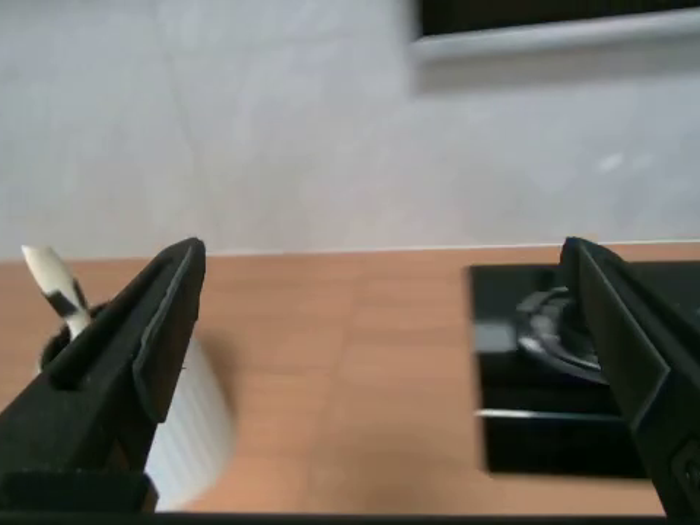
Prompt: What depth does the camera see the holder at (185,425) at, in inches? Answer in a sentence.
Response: The camera depth at the holder at (185,425) is 19.4 inches.

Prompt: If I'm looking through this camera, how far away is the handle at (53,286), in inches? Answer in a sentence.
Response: The handle at (53,286) is at a depth of 17.1 inches.

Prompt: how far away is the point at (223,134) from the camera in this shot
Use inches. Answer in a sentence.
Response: The camera is separated from the point at (223,134) by 34.9 inches.

